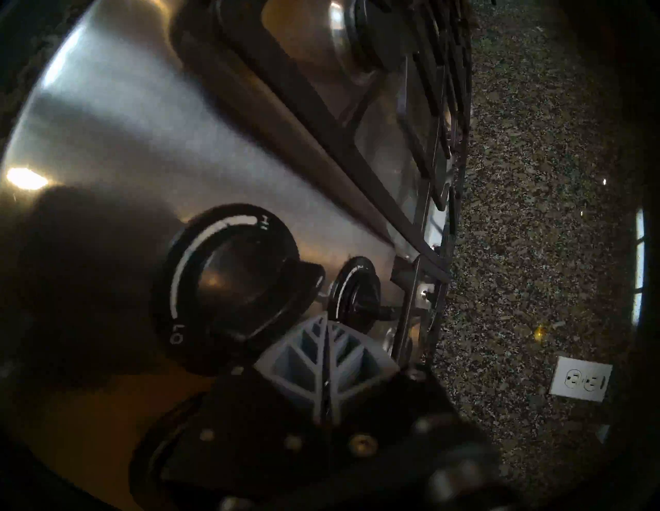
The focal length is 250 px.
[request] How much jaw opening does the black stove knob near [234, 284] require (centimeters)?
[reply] 4.4 cm
